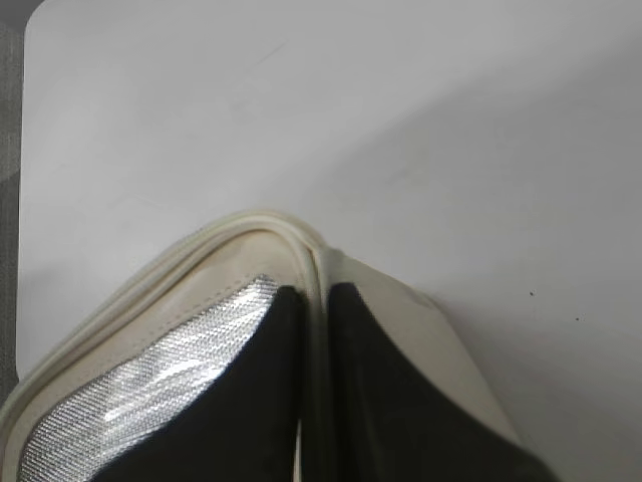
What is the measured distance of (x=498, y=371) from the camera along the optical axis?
211 mm

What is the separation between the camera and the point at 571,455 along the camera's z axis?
0.620ft

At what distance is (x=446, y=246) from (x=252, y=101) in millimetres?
177

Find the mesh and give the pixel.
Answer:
(151, 393)

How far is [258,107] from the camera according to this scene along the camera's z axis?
1.102 feet

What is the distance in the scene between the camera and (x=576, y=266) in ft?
0.680

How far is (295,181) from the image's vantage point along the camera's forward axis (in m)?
0.300

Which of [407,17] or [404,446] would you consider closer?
[404,446]

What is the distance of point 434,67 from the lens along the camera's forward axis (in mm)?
271

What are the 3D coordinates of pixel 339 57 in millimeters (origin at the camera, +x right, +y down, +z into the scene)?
(10, -104, 310)

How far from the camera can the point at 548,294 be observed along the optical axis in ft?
0.687

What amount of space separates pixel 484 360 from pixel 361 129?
0.143 m

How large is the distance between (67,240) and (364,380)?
39.5 cm

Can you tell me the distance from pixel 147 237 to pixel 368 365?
306 mm

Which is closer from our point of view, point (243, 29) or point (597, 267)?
point (597, 267)

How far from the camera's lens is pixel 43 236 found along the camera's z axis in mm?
429

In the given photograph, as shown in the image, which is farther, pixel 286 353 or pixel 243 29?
pixel 243 29

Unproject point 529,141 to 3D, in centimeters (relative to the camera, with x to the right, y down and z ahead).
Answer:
(9.7, -3.8, 23.3)
